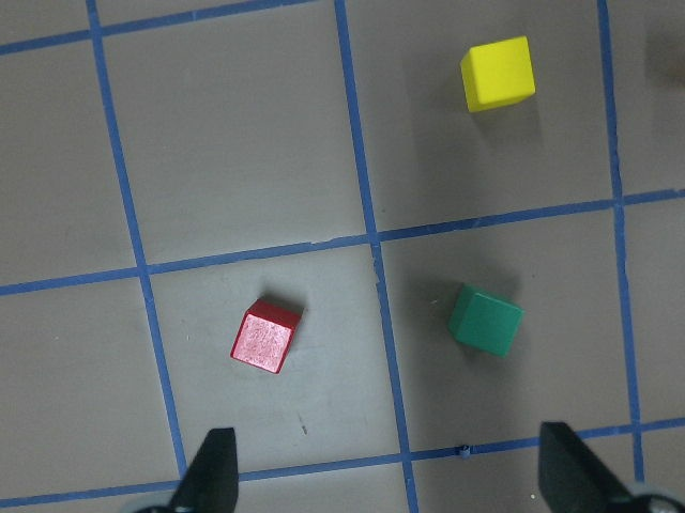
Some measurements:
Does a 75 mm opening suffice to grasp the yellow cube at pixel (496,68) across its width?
Yes
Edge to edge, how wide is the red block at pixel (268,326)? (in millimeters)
~48 mm
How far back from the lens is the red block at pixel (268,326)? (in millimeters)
~470 mm
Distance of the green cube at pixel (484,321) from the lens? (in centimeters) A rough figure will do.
~46 cm
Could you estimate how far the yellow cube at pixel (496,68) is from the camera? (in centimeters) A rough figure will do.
~43 cm
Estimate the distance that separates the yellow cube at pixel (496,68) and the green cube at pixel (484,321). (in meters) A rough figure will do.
~0.22 m
